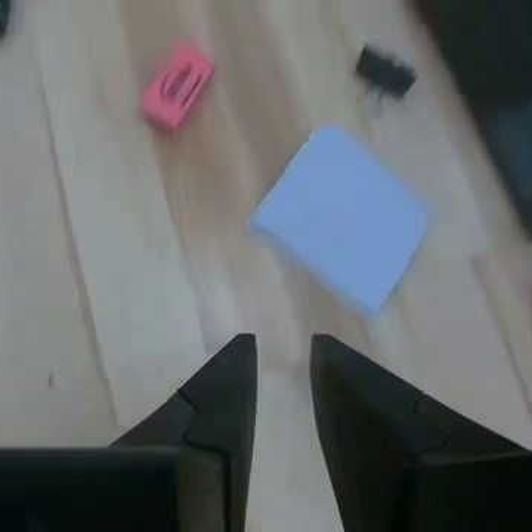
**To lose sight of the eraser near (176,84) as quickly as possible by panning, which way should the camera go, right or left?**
right

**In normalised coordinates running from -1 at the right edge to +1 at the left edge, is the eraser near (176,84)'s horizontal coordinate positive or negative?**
positive

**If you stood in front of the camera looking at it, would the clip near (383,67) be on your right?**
no

